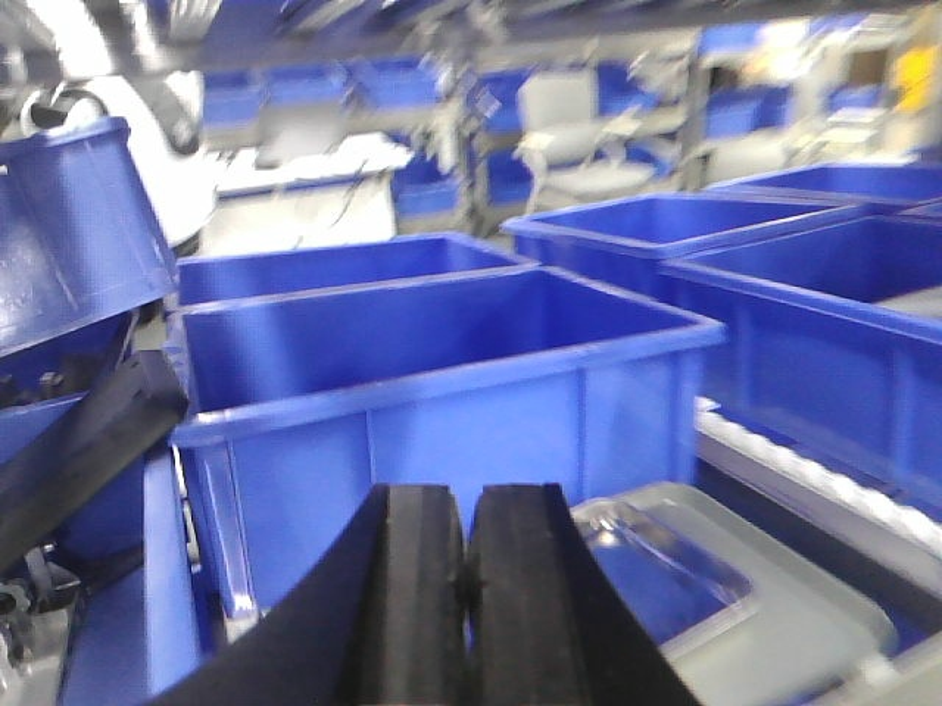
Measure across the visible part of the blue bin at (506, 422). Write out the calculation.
Actual span ≈ 45.8 cm
Endpoints: (185, 466), (692, 398)
Span in pixels = sqrt((692 - 185)^2 + (466 - 398)^2) = 512 px
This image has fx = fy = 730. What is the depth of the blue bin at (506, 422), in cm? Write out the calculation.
Depth = focal length * actual span / span in pixels = 730 * 45.8 / 512 = 65.3 cm
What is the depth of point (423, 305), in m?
0.920
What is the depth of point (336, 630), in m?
0.078
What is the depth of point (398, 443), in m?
0.595
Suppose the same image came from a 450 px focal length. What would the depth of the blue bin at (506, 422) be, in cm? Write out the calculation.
Depth = focal length * actual span / span in pixels = 450 * 45.8 / 512 = 40.3 cm
